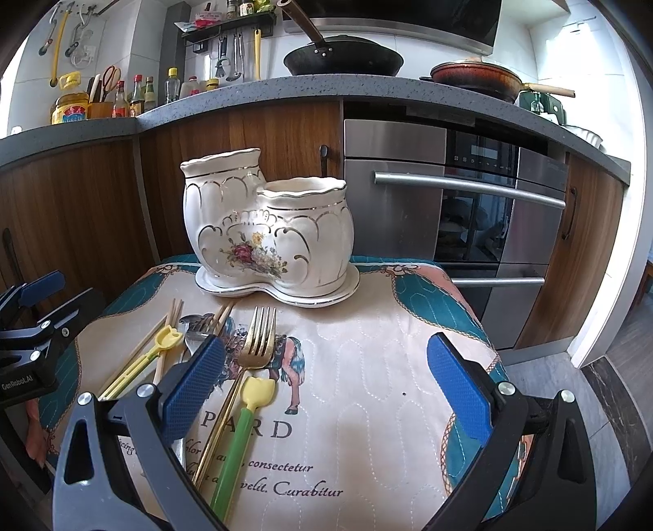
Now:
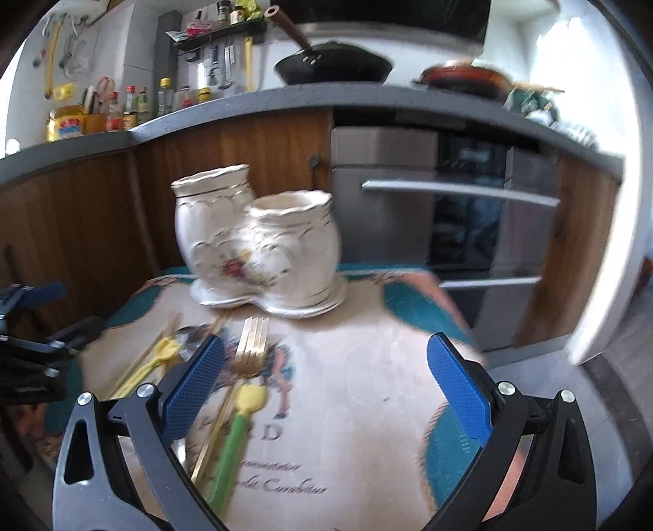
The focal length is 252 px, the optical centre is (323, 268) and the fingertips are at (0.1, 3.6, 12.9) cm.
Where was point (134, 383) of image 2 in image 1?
[133, 374]
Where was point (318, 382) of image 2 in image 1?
[331, 376]
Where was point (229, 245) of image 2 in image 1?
[239, 228]
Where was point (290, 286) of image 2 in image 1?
[302, 274]
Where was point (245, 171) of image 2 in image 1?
[257, 154]
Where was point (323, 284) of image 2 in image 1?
[337, 273]
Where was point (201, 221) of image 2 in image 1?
[209, 203]
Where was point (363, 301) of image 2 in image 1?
[375, 292]
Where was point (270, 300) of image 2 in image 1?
[281, 287]
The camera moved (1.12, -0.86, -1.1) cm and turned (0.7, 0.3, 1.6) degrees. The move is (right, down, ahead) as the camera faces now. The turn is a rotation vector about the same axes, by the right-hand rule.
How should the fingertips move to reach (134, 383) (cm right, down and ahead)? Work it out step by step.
In image 1: (133, 374)
Lens distortion: too large to triangulate
Depth by eye: about 15.5 cm
Right of the camera: about -16.3 cm
Down from the camera: about 10.0 cm
From the fingertips = (right, down, depth) - fingertips = (-16.3, 10.0, 15.5) - (0.1, 3.6, 12.9) = (-16.4, 6.4, 2.6) cm
Between the fingers? no
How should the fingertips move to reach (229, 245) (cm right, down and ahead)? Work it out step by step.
In image 1: (239, 228)
Lens distortion: small
Without the rotation = (239, 228) rotated by (-0.7, -0.3, -1.6) degrees = (237, 233)
Disparity in y = 233 - 245 = -12 px
Pixels from centre = 233 - 268 = -35 px
Depth = (focal length * move down - pixels from centre * move ahead) / disparity = (252 * (-0.86) - (-35) * (-1.1)) / (-12) = (-216.72 - 38.5) / (-12) = -255.22 / (-12) = 21.3 cm
Right of the camera: about -8.4 cm
Down from the camera: about -2.0 cm
From the fingertips = (right, down, depth) - fingertips = (-8.4, -2.0, 21.3) - (0.1, 3.6, 12.9) = (-8.5, -5.6, 8.4) cm
Between the fingers? no
